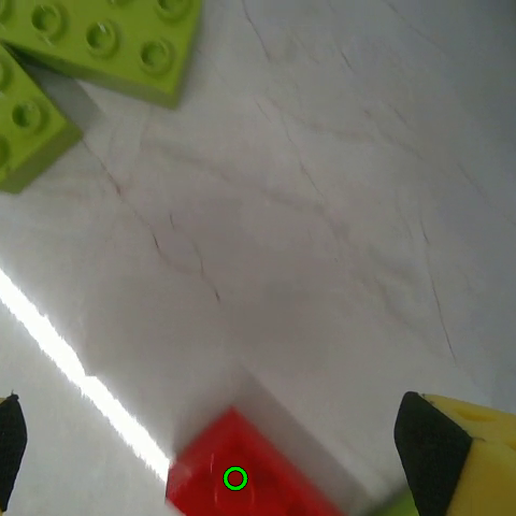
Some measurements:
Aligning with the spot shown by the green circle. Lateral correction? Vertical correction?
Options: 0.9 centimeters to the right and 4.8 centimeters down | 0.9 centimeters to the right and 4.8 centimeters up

0.9 centimeters to the right and 4.8 centimeters down

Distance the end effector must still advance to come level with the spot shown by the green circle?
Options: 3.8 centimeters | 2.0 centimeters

2.0 centimeters

